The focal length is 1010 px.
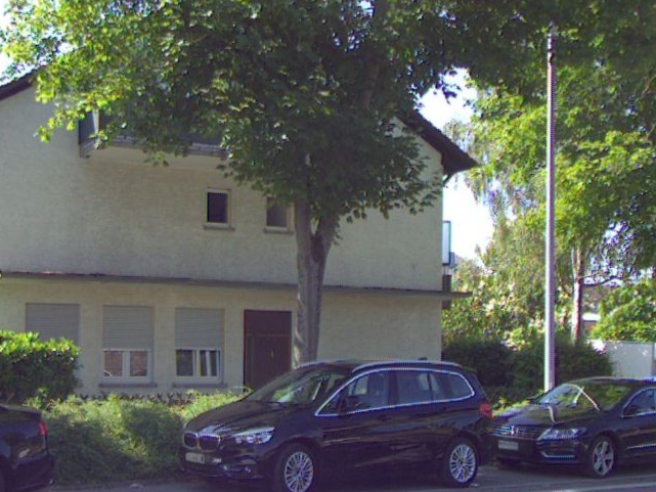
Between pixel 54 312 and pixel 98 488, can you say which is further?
pixel 54 312

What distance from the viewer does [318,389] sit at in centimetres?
1413

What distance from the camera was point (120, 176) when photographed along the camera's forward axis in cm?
2269

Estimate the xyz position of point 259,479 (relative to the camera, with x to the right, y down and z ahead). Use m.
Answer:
(-0.88, 2.83, 12.64)

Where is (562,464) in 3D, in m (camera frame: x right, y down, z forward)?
(3.46, 3.21, 15.96)

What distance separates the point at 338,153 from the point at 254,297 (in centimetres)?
966

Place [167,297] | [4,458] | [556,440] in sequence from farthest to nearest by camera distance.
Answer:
[167,297] > [556,440] > [4,458]

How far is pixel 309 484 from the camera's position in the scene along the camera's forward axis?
11.9 metres

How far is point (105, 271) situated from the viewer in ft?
69.4

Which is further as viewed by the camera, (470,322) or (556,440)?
(470,322)

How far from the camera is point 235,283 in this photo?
2361 centimetres

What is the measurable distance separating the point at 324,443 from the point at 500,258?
2164 centimetres

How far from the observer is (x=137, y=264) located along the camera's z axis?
74.6ft

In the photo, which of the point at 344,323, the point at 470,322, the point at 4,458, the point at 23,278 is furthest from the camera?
the point at 470,322

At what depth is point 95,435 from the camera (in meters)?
12.9

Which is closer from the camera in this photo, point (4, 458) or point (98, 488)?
point (4, 458)

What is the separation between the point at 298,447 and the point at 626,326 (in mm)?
55736

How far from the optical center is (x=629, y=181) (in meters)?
21.3

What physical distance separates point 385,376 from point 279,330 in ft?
37.6

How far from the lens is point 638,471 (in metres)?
15.7

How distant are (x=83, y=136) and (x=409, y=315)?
383 inches

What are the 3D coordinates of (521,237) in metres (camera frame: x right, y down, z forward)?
(5.88, -0.18, 33.76)

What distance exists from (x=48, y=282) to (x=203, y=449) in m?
10.8
